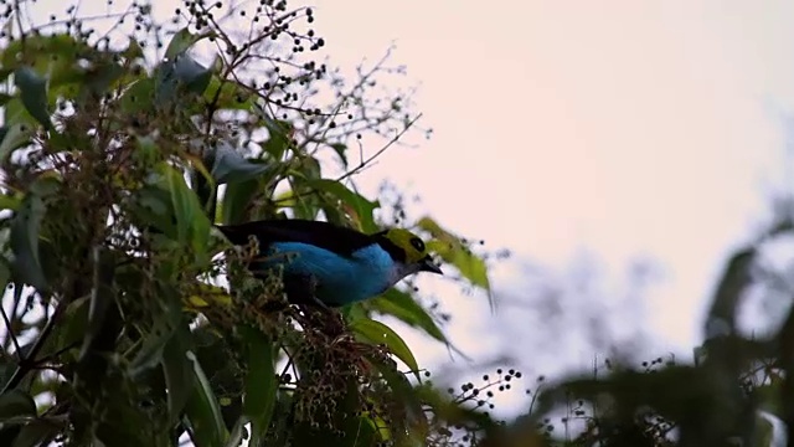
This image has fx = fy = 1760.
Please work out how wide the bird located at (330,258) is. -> 4.2 centimeters.
